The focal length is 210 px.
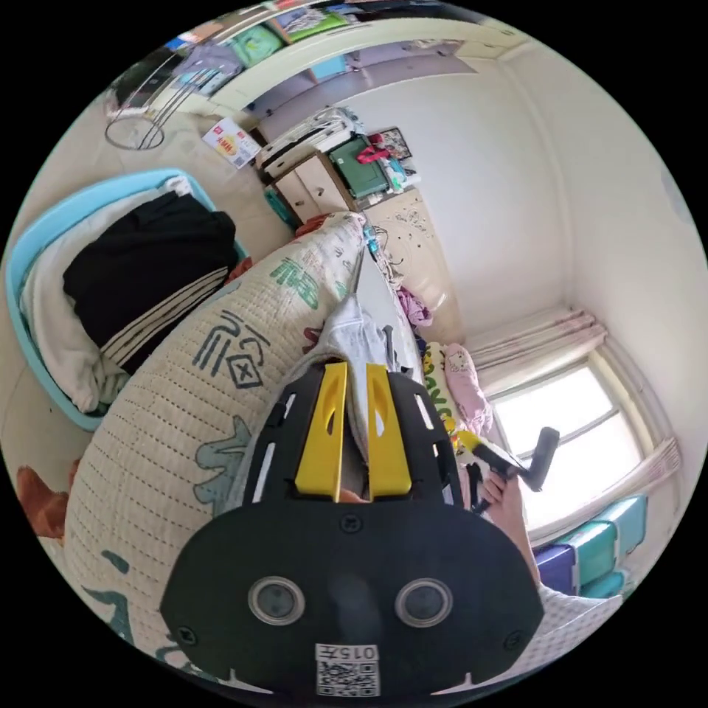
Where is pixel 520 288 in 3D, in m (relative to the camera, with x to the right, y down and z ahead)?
(2.034, -0.887, 2.015)

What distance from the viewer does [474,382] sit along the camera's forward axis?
1.589 m

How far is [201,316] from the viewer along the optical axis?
6.40 inches

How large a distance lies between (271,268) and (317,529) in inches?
12.91

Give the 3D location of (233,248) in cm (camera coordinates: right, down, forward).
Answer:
(-31.4, -28.2, 42.3)

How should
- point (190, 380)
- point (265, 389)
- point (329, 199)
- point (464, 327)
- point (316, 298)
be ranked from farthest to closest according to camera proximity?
point (464, 327), point (329, 199), point (316, 298), point (265, 389), point (190, 380)

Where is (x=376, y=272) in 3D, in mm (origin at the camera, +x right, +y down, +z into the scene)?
(111, -508, 1139)

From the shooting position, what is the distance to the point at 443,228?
174.9 centimetres

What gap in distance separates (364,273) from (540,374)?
7.829 feet

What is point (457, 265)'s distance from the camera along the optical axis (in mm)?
2001

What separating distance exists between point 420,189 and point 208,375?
7.393 feet

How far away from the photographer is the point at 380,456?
7.1 cm

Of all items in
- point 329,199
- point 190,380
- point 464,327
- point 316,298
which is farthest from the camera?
point 464,327

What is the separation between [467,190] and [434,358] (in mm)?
1721

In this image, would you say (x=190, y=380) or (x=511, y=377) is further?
(x=511, y=377)

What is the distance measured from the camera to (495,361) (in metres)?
2.100

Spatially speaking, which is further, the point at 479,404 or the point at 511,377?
the point at 511,377

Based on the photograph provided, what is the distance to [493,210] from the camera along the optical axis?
1.493m

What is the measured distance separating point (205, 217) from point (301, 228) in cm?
103.0

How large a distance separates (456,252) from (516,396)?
1.793 metres

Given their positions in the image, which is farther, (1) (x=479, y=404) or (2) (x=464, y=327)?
(2) (x=464, y=327)

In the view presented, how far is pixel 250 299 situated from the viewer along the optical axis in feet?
0.692

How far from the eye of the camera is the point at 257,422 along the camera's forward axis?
152 millimetres
